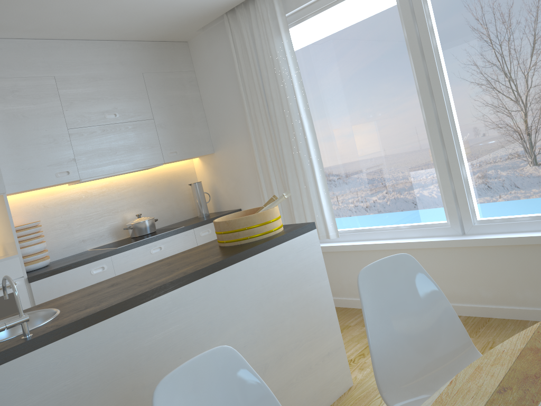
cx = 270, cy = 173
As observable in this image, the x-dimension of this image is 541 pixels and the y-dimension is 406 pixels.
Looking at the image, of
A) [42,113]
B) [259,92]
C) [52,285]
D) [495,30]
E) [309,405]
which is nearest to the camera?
[309,405]

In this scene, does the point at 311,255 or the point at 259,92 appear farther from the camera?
the point at 259,92

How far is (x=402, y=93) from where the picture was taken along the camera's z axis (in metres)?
3.32

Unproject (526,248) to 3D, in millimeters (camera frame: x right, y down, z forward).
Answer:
(1559, 458, 2848)

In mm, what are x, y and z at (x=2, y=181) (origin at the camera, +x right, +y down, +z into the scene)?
(-1824, 52, 3187)

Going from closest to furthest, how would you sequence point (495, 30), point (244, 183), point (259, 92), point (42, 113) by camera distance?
point (495, 30) → point (42, 113) → point (259, 92) → point (244, 183)

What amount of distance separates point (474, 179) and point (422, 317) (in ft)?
5.53

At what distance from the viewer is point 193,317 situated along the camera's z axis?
78.2 inches

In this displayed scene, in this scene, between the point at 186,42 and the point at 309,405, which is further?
the point at 186,42

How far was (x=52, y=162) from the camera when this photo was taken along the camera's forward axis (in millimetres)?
3628

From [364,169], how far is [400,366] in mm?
2204

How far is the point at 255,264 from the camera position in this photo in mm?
2272

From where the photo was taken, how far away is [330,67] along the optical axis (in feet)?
12.1

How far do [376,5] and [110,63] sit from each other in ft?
7.54

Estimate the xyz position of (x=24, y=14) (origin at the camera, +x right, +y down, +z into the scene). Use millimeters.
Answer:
(-1679, -1085, 3185)

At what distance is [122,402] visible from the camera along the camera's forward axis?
1.73 m

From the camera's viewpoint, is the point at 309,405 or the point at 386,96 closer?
the point at 309,405

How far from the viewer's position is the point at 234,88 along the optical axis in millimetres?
4369

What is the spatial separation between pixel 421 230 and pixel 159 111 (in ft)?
8.36

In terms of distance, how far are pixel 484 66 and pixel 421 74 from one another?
40 centimetres

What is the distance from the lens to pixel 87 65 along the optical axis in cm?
394

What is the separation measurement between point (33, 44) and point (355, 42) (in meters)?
2.50

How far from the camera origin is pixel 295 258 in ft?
8.09
